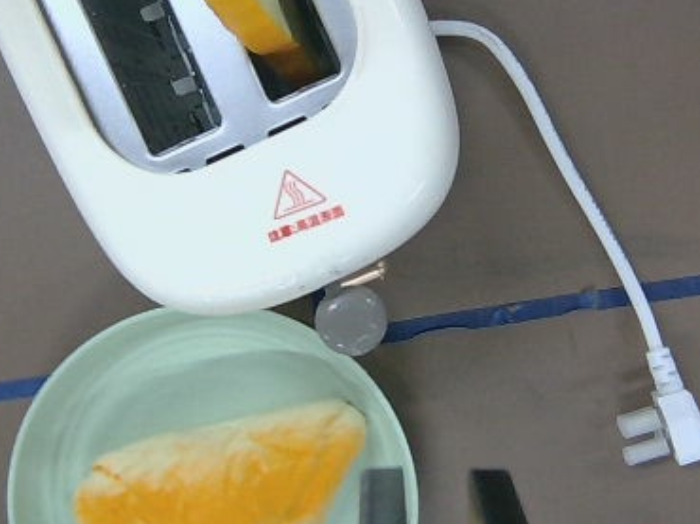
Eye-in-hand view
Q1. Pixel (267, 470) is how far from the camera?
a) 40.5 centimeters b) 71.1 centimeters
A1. a

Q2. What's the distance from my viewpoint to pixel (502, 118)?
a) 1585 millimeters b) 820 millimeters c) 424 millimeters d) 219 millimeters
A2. c

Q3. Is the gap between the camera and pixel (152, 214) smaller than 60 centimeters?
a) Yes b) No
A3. a

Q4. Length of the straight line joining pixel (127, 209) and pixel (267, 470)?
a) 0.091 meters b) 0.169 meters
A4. b

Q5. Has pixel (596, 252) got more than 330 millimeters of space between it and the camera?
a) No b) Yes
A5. b

